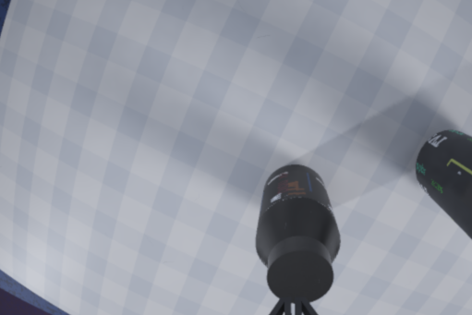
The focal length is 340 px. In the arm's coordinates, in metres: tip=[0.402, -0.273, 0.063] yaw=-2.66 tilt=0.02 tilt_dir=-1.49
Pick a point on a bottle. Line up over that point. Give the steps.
Bottle: pixel (297, 234)
Spot straight below the gripper: (290, 229)
Offset right in the picture: about 0.003 m
Offset up in the picture: about -0.001 m
Picture right, in the arm's axes = (cos(yaw), sin(yaw)) = (cos(-2.66), sin(-2.66)) = (-0.886, -0.463)
Picture up, in the arm's axes = (-sin(yaw), cos(yaw)) = (0.463, -0.886)
Move = offset right * picture right + offset up * picture up = 0.003 * (-0.886, -0.463) + (-0.001) * (0.463, -0.886) = (-0.003, -0.001) m
New position = tip + move = (0.402, -0.273) + (-0.003, -0.001) = (0.399, -0.274) m
Distance to move = sqrt((-0.003)^2 + (-0.001)^2) = 0.003 m
Lined up before moving (within 0.02 m)? 0.003 < 0.02, so yes
